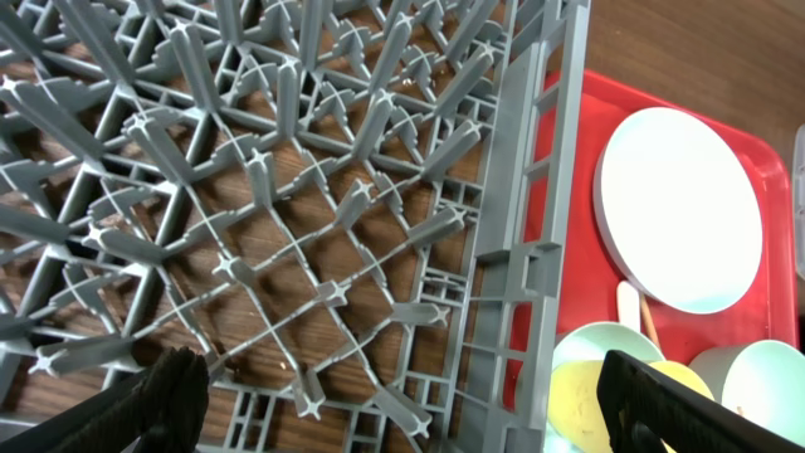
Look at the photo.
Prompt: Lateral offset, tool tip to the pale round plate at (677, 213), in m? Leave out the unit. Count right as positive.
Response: 0.254

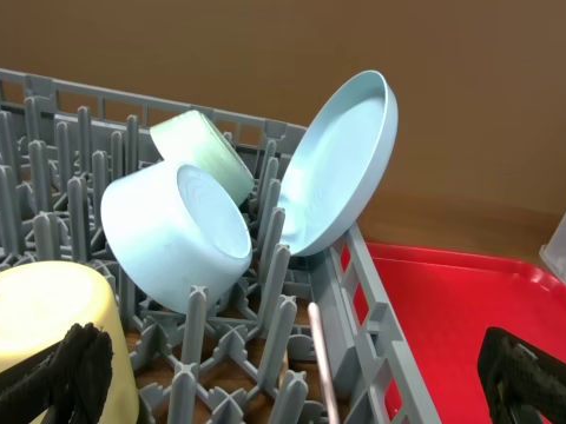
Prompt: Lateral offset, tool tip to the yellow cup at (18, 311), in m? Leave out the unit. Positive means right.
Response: -0.108

